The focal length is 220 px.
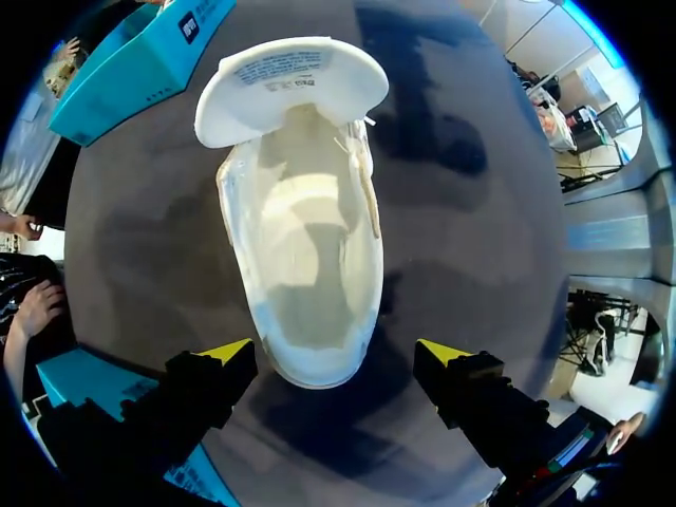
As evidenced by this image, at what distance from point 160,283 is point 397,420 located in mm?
328

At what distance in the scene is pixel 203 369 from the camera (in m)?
0.06

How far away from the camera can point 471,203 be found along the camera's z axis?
0.730 ft

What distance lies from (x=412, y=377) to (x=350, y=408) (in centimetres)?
7.8

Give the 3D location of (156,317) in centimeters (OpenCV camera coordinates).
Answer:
(-21.5, 7.0, 19.7)

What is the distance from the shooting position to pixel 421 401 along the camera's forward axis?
0.711 feet

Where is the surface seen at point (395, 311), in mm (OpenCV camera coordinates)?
(60, 53, 215)

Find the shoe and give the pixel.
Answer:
(306,244)

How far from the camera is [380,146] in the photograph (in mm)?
216

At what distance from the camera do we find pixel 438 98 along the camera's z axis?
0.22m

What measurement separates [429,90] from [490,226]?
0.660ft

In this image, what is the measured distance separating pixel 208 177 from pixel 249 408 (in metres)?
0.27

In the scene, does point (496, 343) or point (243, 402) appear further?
point (496, 343)

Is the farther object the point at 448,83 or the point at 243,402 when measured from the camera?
the point at 448,83

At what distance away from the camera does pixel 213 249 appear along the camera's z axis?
0.669 ft

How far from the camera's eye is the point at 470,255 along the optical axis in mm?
222

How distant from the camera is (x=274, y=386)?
0.676 feet
